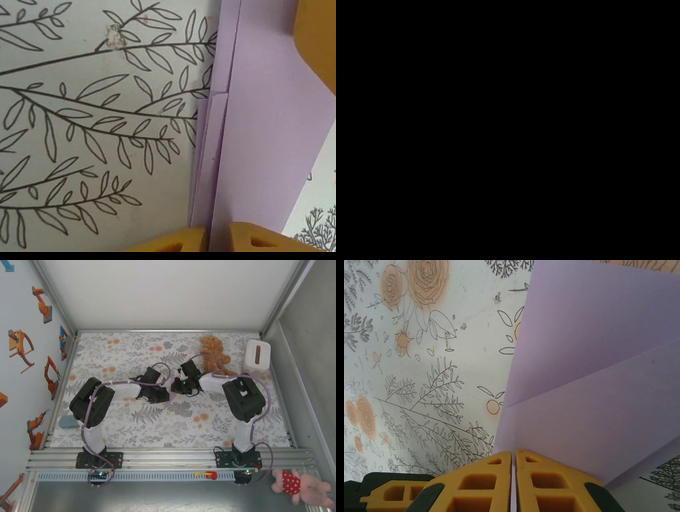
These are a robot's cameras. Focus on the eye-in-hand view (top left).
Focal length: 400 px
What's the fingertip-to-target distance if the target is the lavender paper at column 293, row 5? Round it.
About 0.06 metres
